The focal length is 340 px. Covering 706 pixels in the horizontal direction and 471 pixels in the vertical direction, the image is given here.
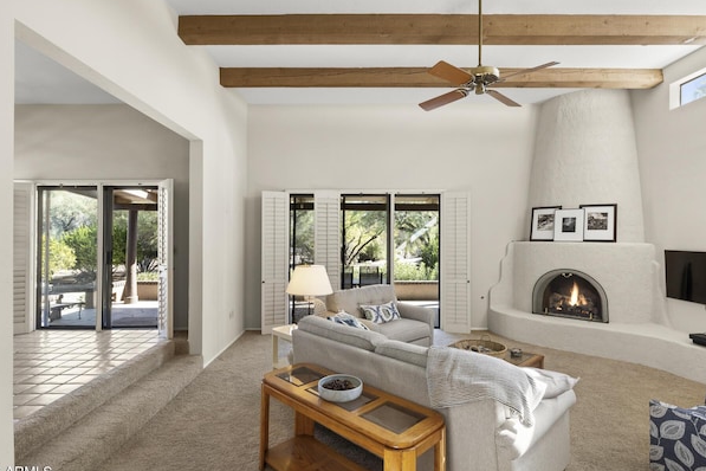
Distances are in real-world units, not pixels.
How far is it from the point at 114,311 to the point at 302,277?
3231 mm

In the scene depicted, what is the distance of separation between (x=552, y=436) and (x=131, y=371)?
137 inches

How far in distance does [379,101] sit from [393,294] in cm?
304

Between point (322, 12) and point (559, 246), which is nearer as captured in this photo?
point (322, 12)

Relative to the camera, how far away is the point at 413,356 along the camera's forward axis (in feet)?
6.57

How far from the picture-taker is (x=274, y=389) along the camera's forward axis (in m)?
2.11

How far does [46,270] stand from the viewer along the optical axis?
4.63 m

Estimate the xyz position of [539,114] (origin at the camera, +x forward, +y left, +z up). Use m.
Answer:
(5.63, -3.04, 1.97)

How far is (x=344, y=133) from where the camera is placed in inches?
224

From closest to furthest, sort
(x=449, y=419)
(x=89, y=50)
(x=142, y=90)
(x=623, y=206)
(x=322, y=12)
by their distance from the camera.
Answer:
1. (x=449, y=419)
2. (x=89, y=50)
3. (x=142, y=90)
4. (x=322, y=12)
5. (x=623, y=206)

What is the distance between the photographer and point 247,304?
5561 millimetres

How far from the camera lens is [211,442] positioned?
2486mm

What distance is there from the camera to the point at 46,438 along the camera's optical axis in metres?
2.21

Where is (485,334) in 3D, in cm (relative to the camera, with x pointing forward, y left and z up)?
(534, -208, -156)

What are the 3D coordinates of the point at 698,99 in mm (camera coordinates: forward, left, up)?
(4009, -3967, 1553)

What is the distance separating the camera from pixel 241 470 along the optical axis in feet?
7.15

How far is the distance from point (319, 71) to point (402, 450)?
4279 millimetres

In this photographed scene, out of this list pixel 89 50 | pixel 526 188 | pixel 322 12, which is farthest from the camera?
pixel 526 188

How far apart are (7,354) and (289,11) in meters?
3.39

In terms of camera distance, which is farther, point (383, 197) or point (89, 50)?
point (383, 197)

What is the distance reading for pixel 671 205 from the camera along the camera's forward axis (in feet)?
14.2

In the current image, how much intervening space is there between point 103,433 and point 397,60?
4699 millimetres

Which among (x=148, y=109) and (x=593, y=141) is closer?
(x=148, y=109)
